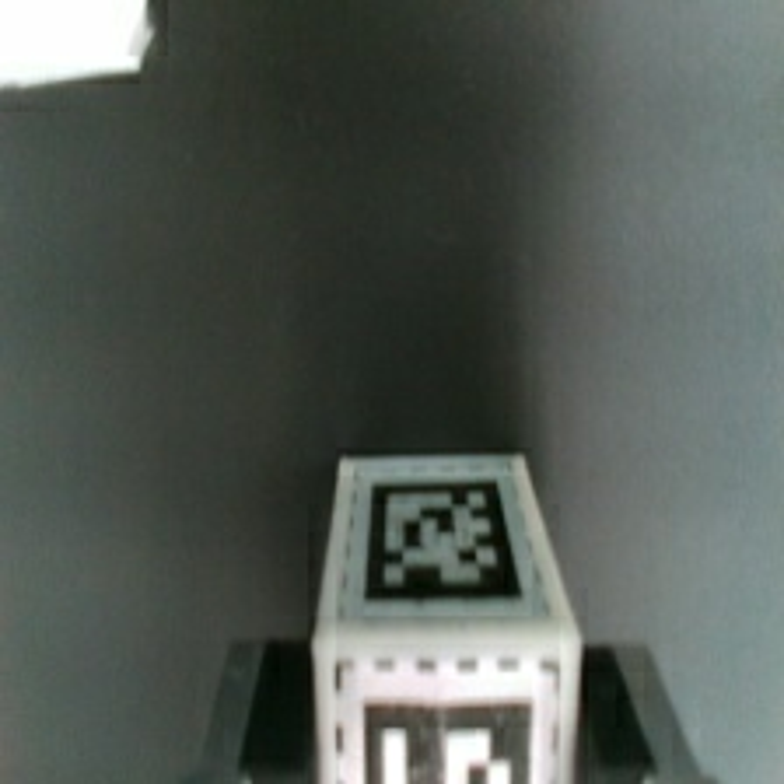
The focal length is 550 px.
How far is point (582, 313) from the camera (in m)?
0.09
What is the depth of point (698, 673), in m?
0.10
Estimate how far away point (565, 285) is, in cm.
8.7
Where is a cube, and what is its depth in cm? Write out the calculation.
Location: (446, 638)
Edges: (320, 619), (572, 619)
Span in pixels = 572 - 320 = 252 px
True span ≈ 2.7 cm
Distance from the camera = focal length * true span / span in pixels = 550 * 2.7 / 252 = 5.9 cm
